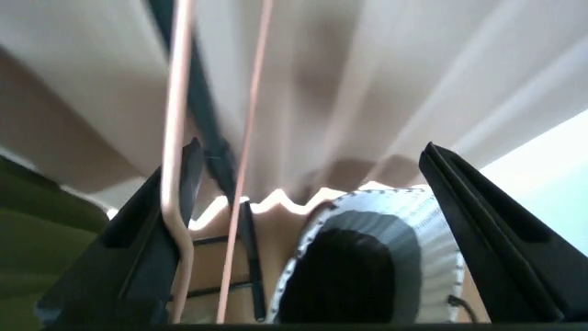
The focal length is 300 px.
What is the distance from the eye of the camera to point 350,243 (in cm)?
100.6

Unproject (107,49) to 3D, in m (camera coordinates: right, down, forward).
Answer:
(-0.228, -0.144, 0.365)

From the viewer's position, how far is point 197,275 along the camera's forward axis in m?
0.95

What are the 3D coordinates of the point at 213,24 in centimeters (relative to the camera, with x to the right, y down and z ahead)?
(-10.1, -18.0, 37.9)

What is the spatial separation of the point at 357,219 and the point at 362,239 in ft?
0.48

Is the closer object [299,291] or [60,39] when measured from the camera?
[60,39]

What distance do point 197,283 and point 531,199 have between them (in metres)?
1.01

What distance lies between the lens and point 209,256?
0.96 m

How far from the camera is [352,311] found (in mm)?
938

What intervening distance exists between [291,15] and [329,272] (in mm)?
805

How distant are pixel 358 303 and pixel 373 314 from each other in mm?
56

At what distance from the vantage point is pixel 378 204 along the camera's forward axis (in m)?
0.77

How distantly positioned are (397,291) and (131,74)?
844mm

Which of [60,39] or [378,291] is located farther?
[378,291]

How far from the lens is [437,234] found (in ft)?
2.38

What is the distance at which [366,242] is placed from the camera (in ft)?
3.25

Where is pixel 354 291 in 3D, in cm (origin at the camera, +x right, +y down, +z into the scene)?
(19.7, 40.5, 96.2)

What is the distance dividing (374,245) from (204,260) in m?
0.55

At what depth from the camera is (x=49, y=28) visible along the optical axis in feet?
1.07

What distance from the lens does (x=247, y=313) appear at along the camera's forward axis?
0.91 meters

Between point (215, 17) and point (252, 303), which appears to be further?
point (252, 303)
